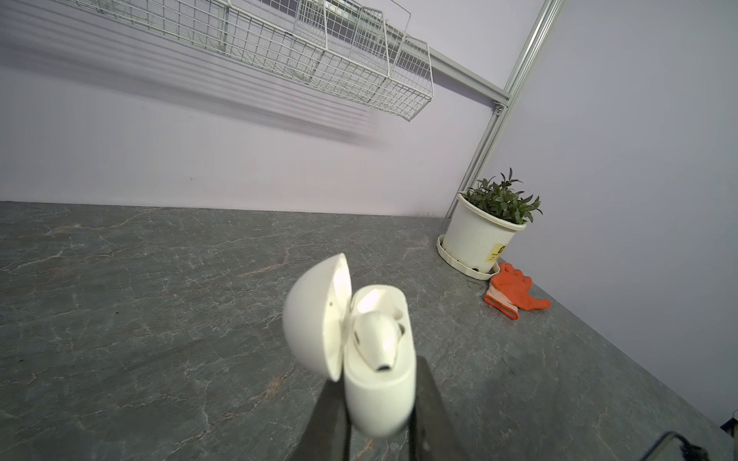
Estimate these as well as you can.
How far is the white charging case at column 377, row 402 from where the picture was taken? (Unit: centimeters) The depth is 6.5 cm.
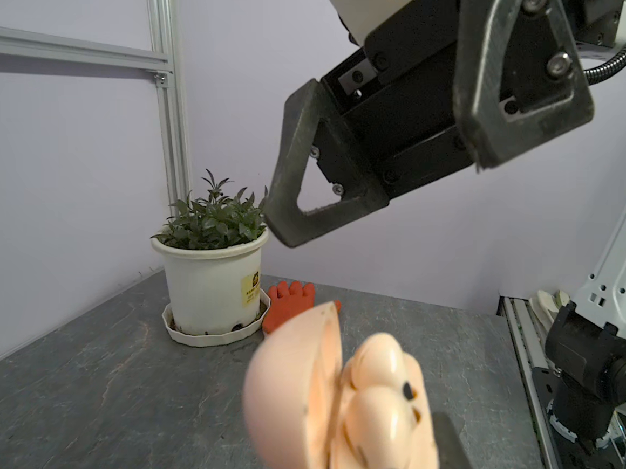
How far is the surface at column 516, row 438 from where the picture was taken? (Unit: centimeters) The depth is 40.1 cm.
